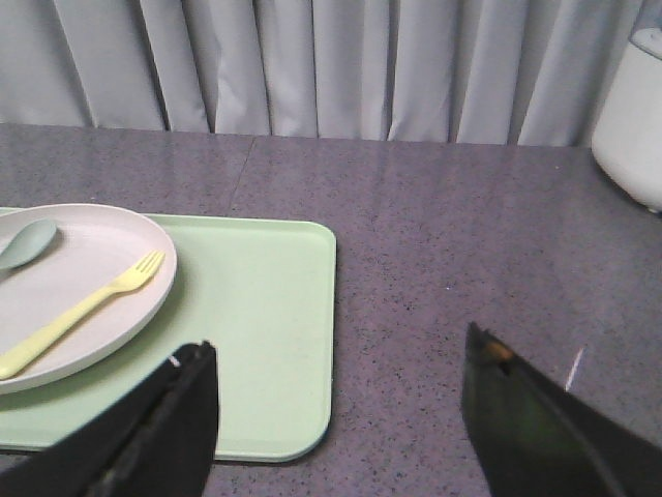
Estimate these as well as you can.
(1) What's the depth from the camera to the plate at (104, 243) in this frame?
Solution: 49.7 centimetres
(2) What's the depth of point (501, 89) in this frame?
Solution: 67.7 centimetres
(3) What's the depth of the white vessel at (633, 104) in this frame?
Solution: 55.9 centimetres
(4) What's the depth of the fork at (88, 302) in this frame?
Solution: 42.6 centimetres
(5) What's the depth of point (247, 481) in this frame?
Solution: 30.7 centimetres
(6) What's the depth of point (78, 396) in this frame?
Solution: 35.6 centimetres
